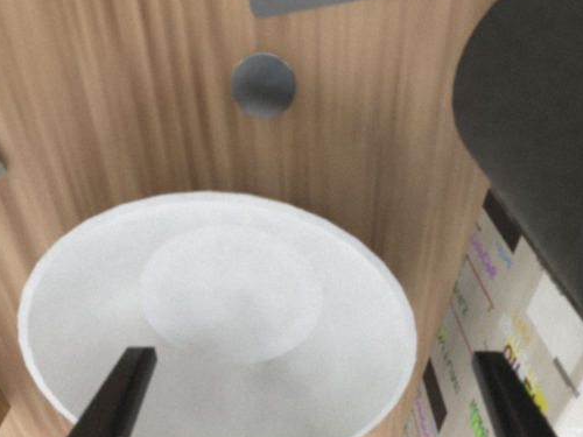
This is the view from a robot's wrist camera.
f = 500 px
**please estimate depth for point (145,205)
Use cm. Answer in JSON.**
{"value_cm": 14.6}

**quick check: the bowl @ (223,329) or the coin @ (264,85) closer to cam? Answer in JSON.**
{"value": "coin"}

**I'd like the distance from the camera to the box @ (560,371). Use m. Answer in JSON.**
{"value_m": 0.131}

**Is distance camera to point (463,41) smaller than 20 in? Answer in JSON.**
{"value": true}

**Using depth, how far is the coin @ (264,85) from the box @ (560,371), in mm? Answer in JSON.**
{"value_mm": 121}

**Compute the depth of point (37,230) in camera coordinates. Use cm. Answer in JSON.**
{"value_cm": 19.6}

